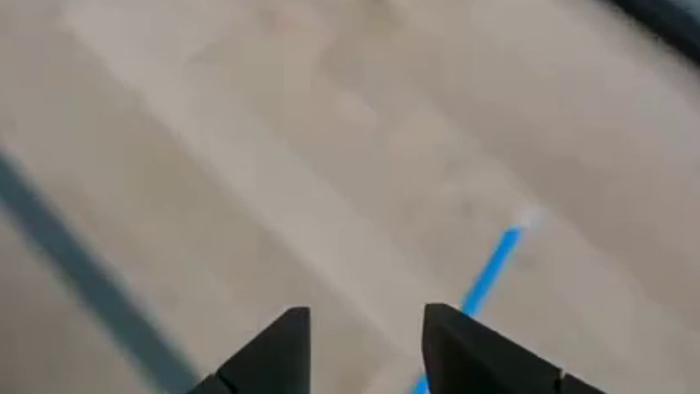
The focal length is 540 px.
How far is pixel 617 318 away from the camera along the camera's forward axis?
0.349 meters

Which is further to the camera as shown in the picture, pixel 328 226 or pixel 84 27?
pixel 84 27

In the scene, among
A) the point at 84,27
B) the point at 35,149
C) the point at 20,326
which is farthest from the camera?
the point at 84,27

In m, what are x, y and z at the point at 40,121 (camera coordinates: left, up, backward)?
(0.220, 0.054, -0.374)

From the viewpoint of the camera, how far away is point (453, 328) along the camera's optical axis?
0.092 meters

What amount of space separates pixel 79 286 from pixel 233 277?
0.100m

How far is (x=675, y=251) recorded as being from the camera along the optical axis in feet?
1.205

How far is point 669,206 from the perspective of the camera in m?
0.378

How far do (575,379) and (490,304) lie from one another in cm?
28.7

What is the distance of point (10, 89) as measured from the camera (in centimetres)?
38.2

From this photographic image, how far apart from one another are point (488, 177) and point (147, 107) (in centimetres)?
24.4

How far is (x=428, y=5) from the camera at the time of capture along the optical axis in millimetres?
425

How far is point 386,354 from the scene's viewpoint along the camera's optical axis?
33.3 centimetres

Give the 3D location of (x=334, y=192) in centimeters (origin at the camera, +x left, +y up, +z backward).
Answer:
(1.1, 0.2, -36.9)

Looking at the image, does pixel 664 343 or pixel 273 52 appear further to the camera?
pixel 273 52

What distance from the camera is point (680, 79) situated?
41.3 cm

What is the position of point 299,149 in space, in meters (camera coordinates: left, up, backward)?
(0.035, 0.033, -0.378)

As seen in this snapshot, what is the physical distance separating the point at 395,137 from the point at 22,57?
28.1cm

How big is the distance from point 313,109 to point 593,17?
0.224 metres

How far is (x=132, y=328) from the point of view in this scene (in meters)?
0.329

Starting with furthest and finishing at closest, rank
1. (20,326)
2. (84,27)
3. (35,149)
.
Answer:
1. (84,27)
2. (35,149)
3. (20,326)

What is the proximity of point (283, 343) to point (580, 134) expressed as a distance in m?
0.360

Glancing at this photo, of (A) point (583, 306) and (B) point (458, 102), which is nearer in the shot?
(A) point (583, 306)
